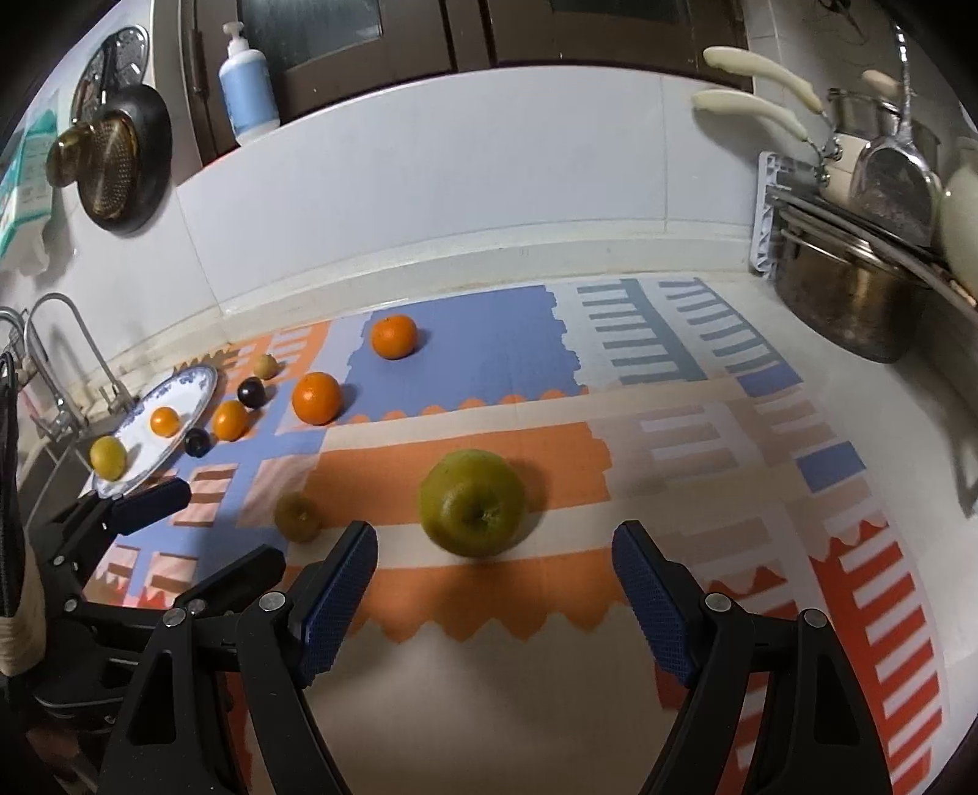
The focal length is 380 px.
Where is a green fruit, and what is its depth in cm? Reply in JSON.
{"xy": [474, 498], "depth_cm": 15.0}
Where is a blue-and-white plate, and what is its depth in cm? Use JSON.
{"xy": [188, 390], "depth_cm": 34.6}
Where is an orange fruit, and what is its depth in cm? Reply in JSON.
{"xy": [317, 399], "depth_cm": 24.9}
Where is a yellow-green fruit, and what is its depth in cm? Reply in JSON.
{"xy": [297, 514], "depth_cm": 17.8}
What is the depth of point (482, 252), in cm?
38.0
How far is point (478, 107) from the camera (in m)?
0.280
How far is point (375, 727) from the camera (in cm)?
11.4
